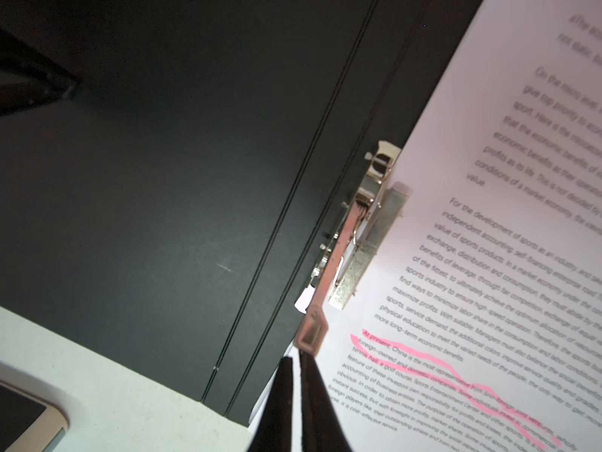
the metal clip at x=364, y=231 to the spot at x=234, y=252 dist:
76 millimeters.
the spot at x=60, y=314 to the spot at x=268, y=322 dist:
151 millimeters.
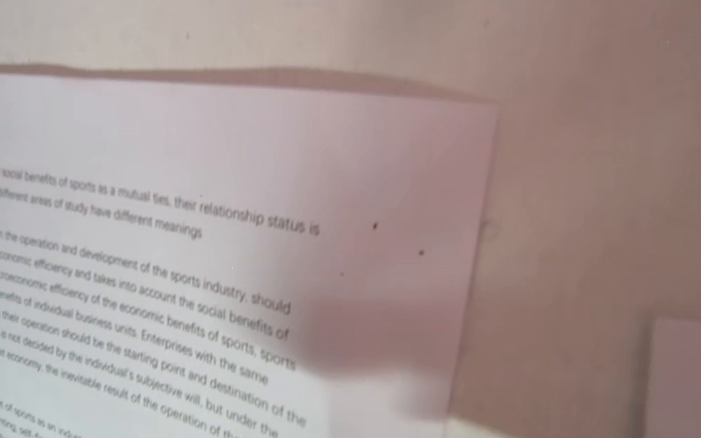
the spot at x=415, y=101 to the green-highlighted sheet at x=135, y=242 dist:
84 millimeters.
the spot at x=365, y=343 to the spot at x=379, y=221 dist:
28 millimeters.
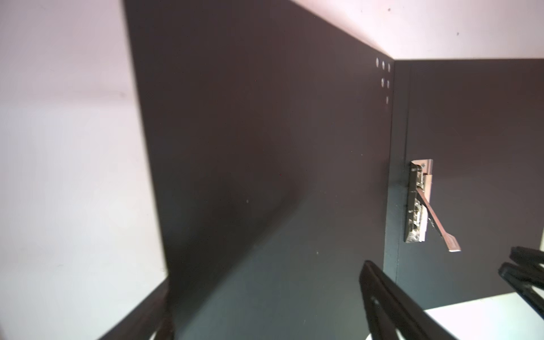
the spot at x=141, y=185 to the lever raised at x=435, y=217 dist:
329 millimeters.
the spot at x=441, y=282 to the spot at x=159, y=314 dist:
351 millimeters.
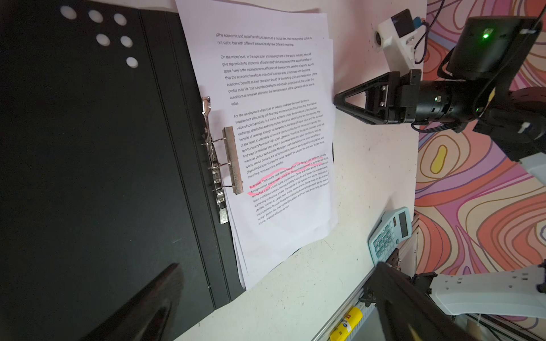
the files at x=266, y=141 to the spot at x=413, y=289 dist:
205 millimeters.
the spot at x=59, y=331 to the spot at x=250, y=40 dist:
310 millimeters.
